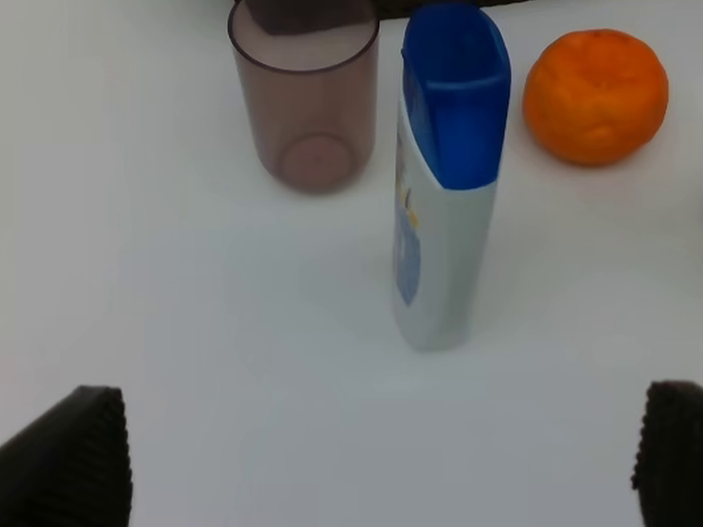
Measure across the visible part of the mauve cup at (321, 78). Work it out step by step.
Physical size ≈ 6.3 cm
Endpoints: (245, 97), (376, 66)
Apparent size = sqrt((376 - 245)^2 + (97 - 66)^2) = 135 px
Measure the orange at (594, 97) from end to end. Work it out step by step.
Physical size ≈ 7.2 cm
Endpoints: (523, 97), (667, 97)
Apparent size = 667 - 523 = 144 px
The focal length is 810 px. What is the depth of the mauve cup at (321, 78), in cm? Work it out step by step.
Depth = focal length * physical size / apparent size = 810 * 6.3 / 135 = 37.8 cm
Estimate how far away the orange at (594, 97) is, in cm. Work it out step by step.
Depth = focal length * physical size / apparent size = 810 * 7.2 / 144 = 40.5 cm
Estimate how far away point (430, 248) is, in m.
0.309
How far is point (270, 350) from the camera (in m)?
0.384
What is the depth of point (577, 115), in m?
0.412
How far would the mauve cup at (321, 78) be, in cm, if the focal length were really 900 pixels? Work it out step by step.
Depth = focal length * physical size / apparent size = 900 * 6.3 / 135 = 42.0 cm
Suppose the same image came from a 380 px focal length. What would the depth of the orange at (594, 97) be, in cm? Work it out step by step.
Depth = focal length * physical size / apparent size = 380 * 7.2 / 144 = 19.0 cm
